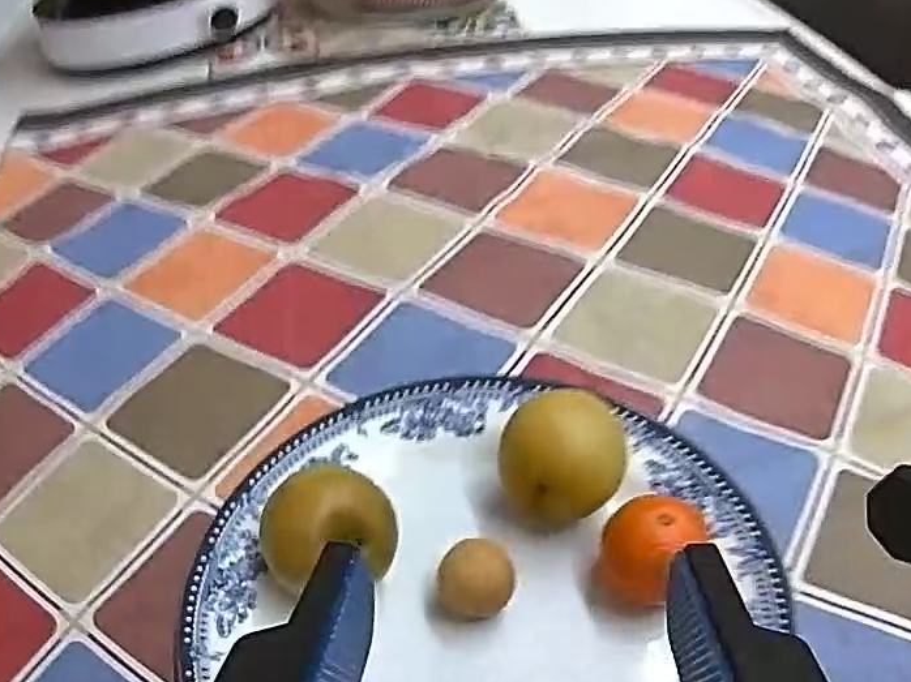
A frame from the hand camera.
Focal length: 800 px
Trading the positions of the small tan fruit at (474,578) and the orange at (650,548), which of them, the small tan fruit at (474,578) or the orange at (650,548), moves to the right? The small tan fruit
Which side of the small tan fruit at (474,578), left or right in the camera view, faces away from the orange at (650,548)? Left
